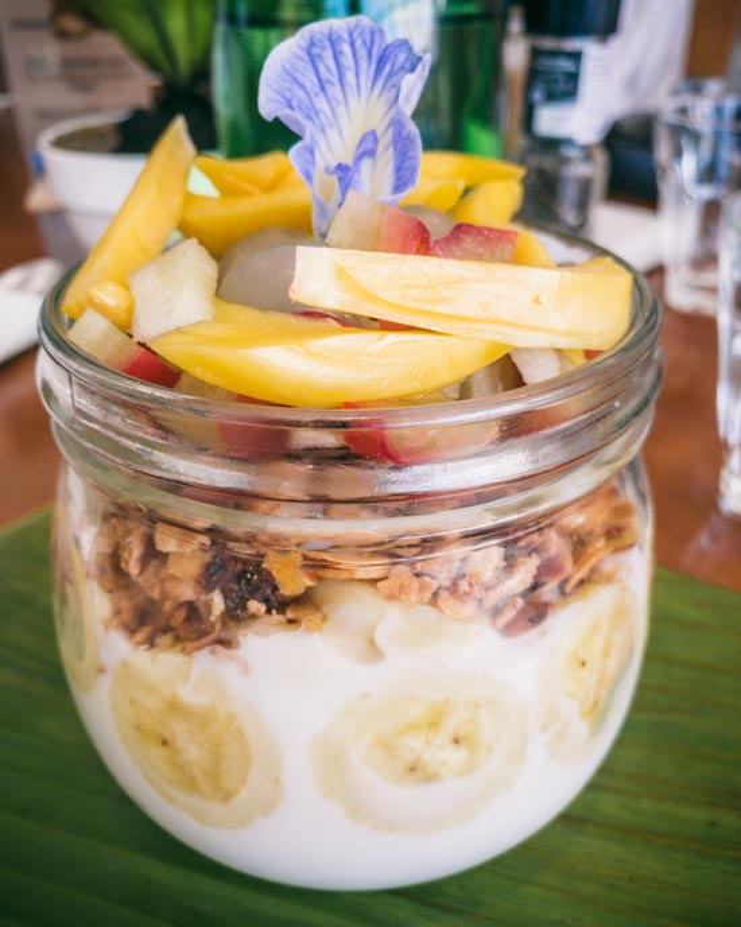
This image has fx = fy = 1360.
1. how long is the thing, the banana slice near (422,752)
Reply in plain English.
Looks like 0.031 m.
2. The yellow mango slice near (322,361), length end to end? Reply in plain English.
Around 0.047 m, longest side.
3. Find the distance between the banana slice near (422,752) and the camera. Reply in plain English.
It's about 0.197 m away.
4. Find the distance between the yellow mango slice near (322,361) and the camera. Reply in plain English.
Approximately 0.180 m.
